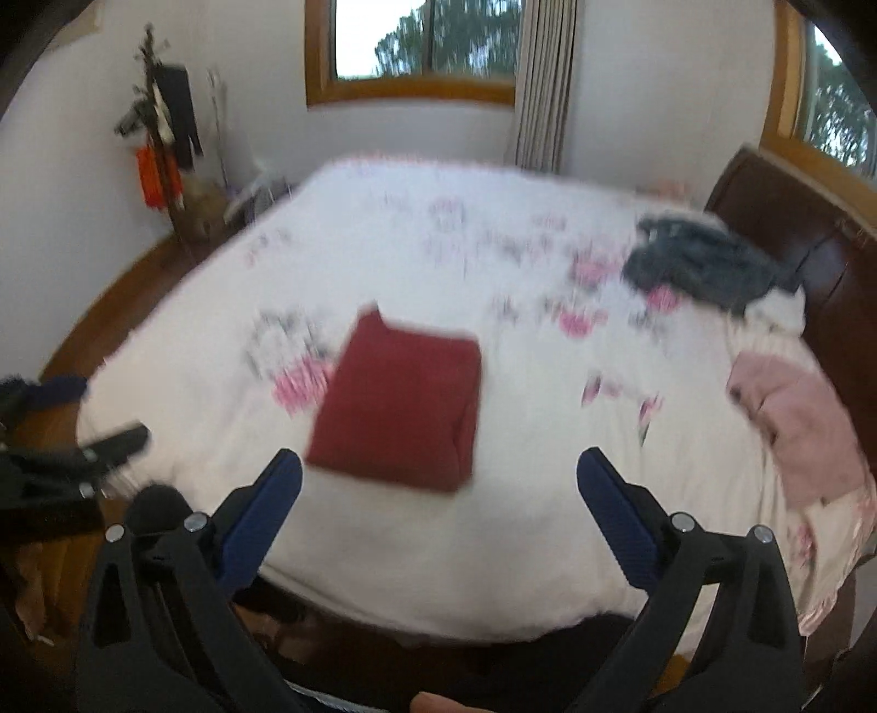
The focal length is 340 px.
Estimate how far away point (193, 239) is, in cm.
180.2
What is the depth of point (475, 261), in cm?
90.1
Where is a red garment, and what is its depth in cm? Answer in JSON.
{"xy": [397, 417], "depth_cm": 50.0}
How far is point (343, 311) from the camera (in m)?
0.717
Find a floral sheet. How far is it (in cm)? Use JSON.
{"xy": [513, 258], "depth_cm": 91.9}
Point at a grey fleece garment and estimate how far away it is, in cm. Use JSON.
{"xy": [711, 263], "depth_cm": 76.6}
